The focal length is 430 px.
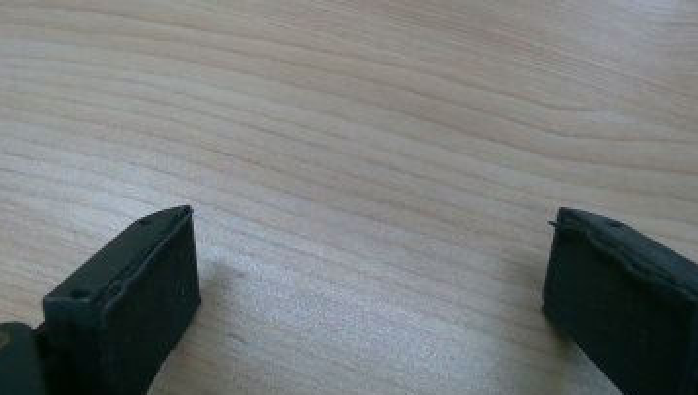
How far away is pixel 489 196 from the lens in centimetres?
11.6

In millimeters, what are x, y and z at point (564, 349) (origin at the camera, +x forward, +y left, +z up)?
(98, -49, -35)

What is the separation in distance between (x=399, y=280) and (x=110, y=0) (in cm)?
14.1

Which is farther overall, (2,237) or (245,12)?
(245,12)

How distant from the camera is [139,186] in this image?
0.373 ft

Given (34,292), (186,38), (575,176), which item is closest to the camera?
(34,292)

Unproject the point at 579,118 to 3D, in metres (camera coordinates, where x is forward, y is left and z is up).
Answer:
(0.130, -0.069, 0.024)

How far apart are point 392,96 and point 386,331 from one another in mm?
70

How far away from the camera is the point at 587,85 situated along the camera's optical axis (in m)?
0.137

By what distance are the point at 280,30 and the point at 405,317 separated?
0.336 ft

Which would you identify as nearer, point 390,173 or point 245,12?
point 390,173

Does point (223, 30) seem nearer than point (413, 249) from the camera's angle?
No

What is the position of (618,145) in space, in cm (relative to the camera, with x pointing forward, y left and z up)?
(12.6, -7.8, 1.5)

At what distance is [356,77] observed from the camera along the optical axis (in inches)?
5.32

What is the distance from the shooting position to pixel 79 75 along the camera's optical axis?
0.132m

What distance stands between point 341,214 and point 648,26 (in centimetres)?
12.8

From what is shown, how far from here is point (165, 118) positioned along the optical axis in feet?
0.409

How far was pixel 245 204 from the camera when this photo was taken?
11.2 cm

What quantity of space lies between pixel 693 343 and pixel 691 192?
0.258 ft

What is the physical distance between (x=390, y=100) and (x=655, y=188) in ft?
0.255

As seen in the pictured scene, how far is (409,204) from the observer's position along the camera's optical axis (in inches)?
4.50

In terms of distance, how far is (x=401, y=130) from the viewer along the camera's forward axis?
0.413 feet

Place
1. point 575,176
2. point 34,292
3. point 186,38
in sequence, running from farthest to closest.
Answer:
point 186,38
point 575,176
point 34,292
